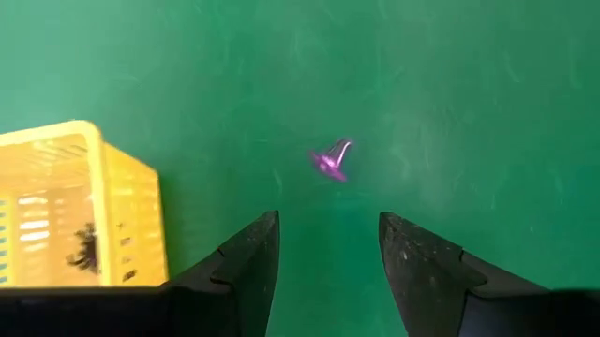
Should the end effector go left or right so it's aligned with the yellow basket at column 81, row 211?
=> Left, no doubt.
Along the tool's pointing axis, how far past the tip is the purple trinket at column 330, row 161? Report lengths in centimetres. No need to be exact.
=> About 5 centimetres along the axis.
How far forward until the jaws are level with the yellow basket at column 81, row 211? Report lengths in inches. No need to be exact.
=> Something like 2 inches.
